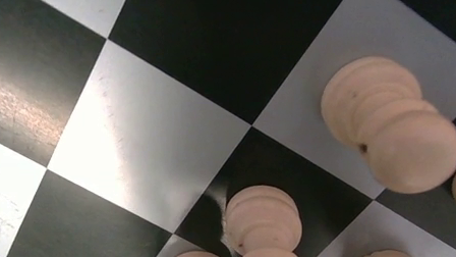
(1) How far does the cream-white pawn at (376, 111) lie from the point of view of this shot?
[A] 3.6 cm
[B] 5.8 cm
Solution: B
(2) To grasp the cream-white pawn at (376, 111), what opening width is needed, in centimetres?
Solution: 1.1 cm.
